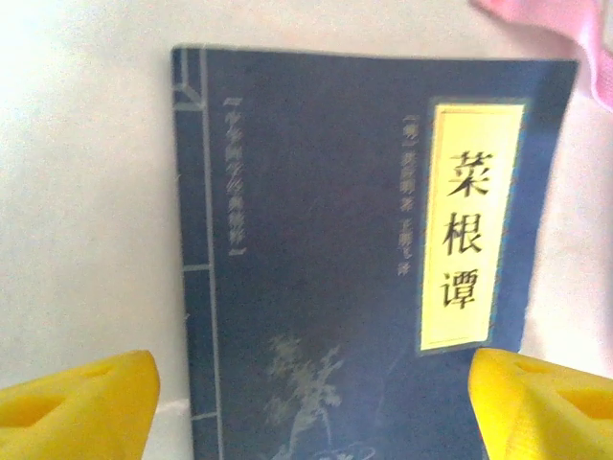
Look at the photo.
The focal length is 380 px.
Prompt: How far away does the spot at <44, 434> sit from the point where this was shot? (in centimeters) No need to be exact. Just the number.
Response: 6

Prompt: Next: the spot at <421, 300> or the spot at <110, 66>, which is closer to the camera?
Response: spot at <110, 66>

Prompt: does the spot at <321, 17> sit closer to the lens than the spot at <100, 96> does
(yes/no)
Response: no

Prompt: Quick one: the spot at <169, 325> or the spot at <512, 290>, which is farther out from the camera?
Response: spot at <512, 290>

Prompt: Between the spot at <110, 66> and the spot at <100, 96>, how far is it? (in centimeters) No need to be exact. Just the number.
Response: 1

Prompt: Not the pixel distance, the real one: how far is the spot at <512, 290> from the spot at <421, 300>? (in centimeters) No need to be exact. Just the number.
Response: 4

